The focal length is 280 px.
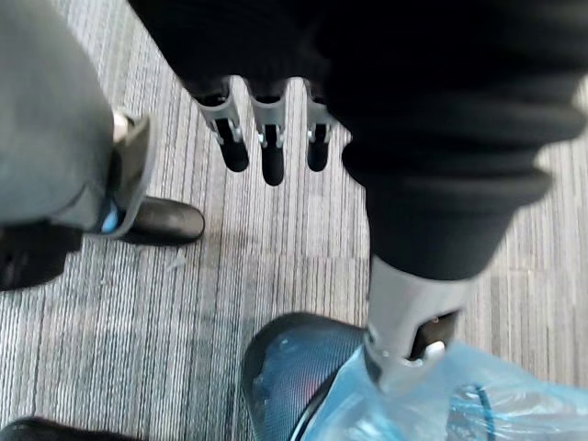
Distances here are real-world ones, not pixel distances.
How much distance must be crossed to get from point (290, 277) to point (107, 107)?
377 millimetres

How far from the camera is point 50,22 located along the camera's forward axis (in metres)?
0.075

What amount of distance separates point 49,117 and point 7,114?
0.53 inches

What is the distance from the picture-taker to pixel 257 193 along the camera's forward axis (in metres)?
0.459

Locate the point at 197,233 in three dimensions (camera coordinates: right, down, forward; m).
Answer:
(-0.155, 0.007, 0.409)

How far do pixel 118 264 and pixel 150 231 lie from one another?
0.074 meters

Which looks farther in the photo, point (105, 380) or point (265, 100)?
point (105, 380)

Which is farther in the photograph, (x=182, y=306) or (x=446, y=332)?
(x=182, y=306)

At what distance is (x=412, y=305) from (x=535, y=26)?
0.175ft

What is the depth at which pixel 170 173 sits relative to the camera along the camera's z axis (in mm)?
419

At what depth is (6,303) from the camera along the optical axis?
34.6 cm

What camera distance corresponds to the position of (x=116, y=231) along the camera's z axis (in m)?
0.140

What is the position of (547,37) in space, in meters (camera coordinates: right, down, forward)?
(0.035, -0.027, 0.039)

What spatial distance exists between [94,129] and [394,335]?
0.128 m

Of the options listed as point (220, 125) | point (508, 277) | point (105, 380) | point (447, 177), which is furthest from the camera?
point (508, 277)

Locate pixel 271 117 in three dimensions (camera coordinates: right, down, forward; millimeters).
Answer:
(-16, -56, 140)

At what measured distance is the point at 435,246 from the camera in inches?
2.14

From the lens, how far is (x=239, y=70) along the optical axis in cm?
6.8

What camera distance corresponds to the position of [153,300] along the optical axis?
40.0cm

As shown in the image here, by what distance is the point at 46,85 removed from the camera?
7.6 centimetres

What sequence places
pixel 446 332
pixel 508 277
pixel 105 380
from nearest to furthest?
1. pixel 446 332
2. pixel 105 380
3. pixel 508 277

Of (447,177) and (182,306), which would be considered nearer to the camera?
(447,177)

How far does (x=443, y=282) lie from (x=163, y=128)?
0.459 meters
